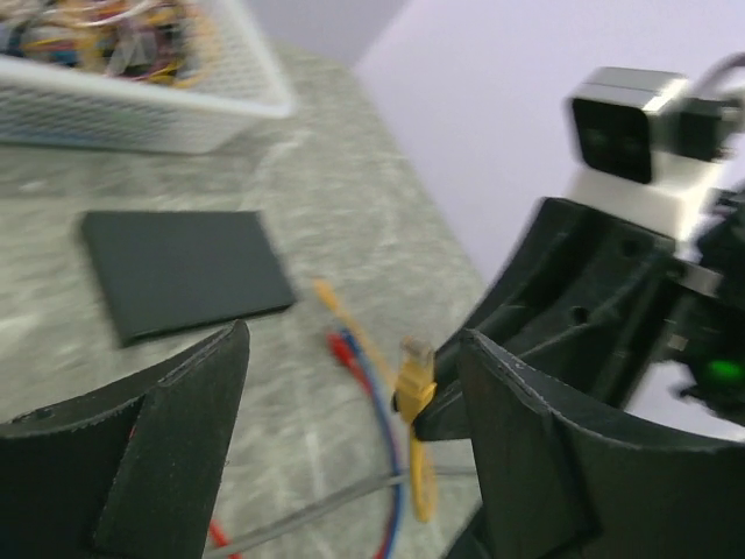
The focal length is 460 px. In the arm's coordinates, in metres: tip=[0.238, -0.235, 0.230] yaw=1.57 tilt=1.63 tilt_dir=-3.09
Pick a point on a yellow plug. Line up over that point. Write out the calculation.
Yellow plug: pixel (416, 370)
Spot straight below the gripper: (120, 503)
Gap right in the picture ≈ 0.042 m
Gap up in the picture ≈ 0.012 m
Picture right, in the arm's axes = (cos(yaw), sin(yaw)) = (cos(1.57), sin(1.57)) = (0.001, 1.000)
Picture up, in the arm's axes = (-sin(yaw), cos(yaw)) = (-1.000, 0.001)
Move = gap right * picture right + gap up * picture up = 0.042 * (0.001, 1.000) + 0.012 * (-1.000, 0.001) = (-0.012, 0.042) m
New position = tip + move = (0.238, -0.235) + (-0.012, 0.042) = (0.226, -0.193) m
Length of the move = sqrt((-0.012)^2 + 0.042^2) = 0.044 m
Lined up to begin with (within 0.02 m)? 0.044 >= 0.02, so no
